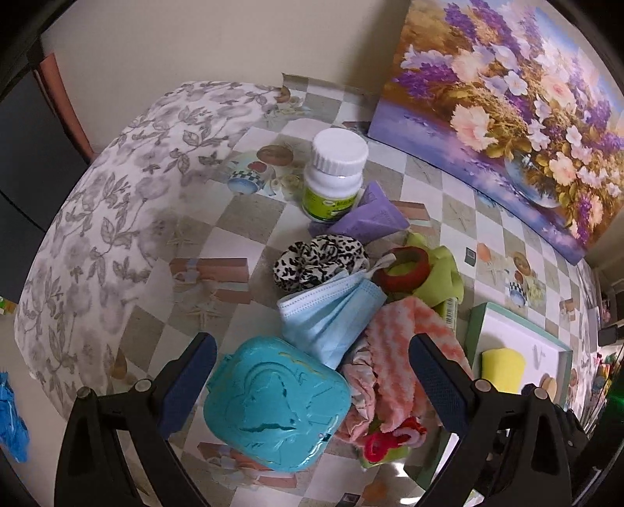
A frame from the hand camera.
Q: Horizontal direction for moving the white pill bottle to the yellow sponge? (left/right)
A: right
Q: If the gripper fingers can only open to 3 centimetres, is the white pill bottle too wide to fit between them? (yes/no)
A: yes
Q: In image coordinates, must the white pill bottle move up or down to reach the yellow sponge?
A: down
